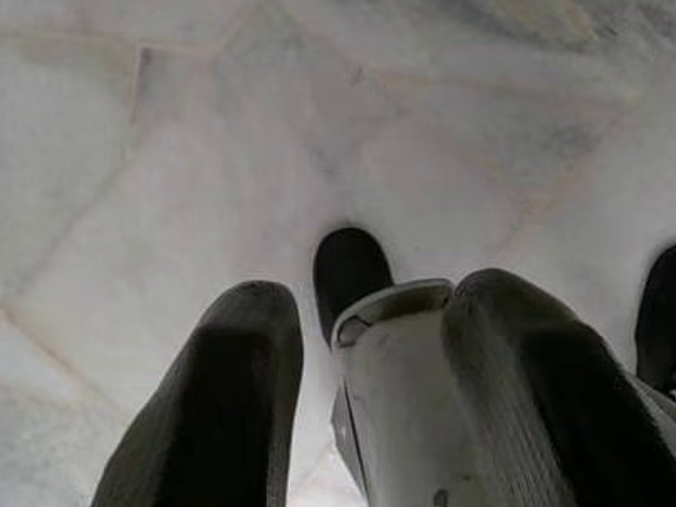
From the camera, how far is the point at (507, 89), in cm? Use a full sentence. The distance from the camera to the point at (507, 89) is 63.7 centimetres.
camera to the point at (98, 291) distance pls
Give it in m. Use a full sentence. The point at (98, 291) has a depth from the camera of 0.645 metres.
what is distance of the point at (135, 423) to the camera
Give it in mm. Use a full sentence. Seen from the camera, the point at (135, 423) lies at a depth of 70 millimetres.
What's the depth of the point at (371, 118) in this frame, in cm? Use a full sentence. The camera sees the point at (371, 118) at a depth of 63.8 centimetres.
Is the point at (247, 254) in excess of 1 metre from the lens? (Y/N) N
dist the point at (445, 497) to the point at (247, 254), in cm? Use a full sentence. The actual distance between the point at (445, 497) and the point at (247, 254) is close to 51.6 centimetres.
